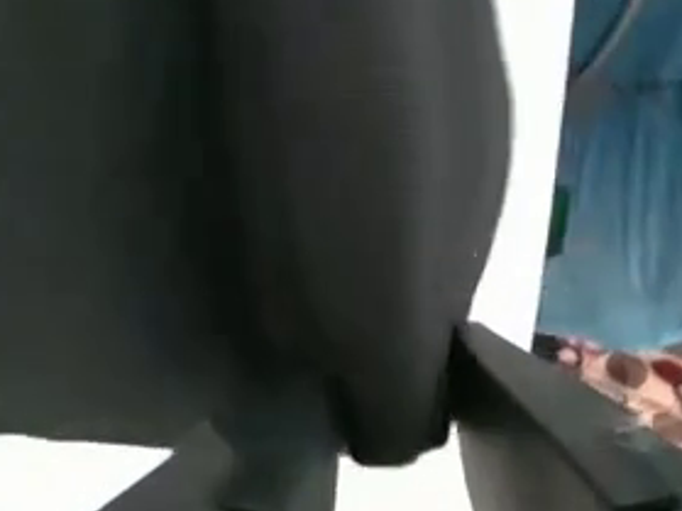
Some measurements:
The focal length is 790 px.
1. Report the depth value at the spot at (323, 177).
10.6 cm
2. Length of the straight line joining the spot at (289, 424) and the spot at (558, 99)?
23.3 cm
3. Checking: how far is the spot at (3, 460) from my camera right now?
13.2 cm
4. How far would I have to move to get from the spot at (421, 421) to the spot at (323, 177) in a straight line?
3.5 cm
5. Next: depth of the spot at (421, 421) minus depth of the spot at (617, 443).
3.4 cm
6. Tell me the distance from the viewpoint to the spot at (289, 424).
7.6 cm
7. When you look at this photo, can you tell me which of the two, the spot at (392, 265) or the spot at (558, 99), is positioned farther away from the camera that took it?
The spot at (558, 99)
